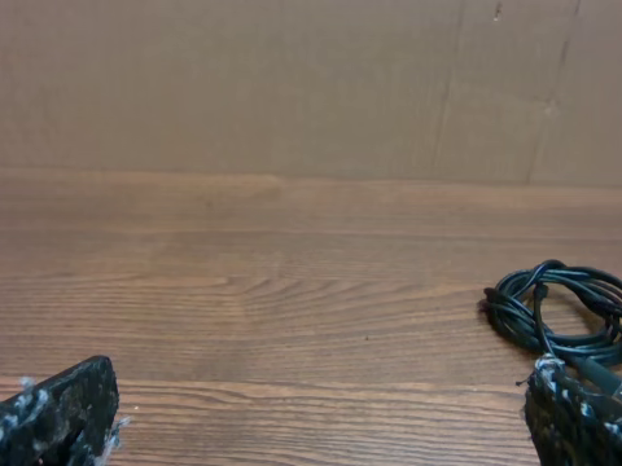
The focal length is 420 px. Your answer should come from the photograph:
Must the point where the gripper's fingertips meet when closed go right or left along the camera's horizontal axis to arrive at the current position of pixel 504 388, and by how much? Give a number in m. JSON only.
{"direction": "right", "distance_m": 0.136}

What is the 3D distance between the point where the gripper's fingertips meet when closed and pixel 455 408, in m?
0.23

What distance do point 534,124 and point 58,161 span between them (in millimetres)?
683

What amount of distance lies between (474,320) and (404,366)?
0.09 m

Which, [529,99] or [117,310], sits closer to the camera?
[117,310]

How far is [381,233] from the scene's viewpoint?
48.1 cm

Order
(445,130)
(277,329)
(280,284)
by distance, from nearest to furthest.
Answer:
(277,329) < (280,284) < (445,130)

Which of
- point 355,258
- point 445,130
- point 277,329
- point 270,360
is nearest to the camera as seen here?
point 270,360

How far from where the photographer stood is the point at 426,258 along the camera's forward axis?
0.44 meters

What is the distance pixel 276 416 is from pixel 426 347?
0.13 metres

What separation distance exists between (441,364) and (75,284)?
32.8 cm

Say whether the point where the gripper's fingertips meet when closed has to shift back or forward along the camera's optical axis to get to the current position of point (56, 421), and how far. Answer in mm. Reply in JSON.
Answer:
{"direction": "back", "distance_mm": 19}

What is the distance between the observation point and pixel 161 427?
0.27 meters

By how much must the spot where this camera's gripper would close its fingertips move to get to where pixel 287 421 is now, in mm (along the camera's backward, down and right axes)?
(-177, 88, -18)

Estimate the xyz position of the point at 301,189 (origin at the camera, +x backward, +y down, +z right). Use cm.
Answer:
(-57.8, -5.9, -1.3)

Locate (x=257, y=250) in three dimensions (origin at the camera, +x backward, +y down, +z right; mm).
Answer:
(-445, 18, -56)

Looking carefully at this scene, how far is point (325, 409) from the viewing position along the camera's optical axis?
28.0 centimetres

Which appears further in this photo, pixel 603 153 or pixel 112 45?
pixel 603 153

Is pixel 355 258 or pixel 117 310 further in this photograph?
pixel 355 258

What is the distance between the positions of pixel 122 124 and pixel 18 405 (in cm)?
59.3

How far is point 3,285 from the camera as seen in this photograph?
39.0 centimetres

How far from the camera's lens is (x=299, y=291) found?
388 mm

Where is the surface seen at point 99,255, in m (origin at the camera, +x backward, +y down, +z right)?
(-0.434, 0.023, -0.214)

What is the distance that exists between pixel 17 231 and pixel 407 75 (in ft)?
1.64

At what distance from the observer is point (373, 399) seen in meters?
0.29

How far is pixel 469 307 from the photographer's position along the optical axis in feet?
1.22

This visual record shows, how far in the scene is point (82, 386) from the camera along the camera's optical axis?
8.4 cm
